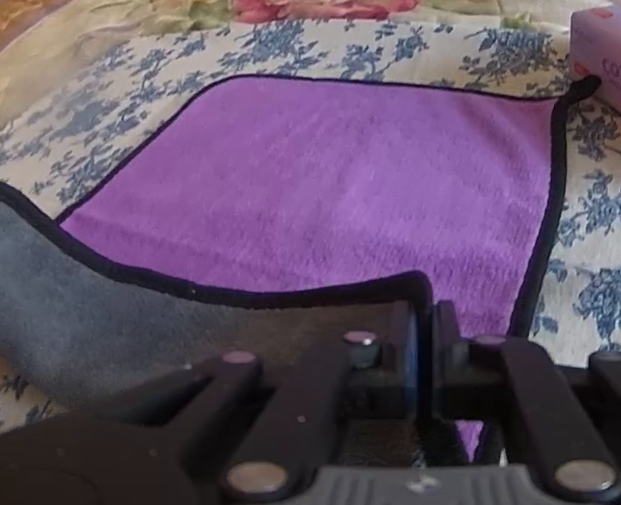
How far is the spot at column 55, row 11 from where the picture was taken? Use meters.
0.757 m.
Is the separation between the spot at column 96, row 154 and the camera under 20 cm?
No.
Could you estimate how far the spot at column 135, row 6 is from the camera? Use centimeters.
75.8 cm.
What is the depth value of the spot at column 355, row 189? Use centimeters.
32.2 cm.
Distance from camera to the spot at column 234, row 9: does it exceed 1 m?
No.
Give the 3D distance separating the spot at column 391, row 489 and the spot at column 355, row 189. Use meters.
0.272 m.
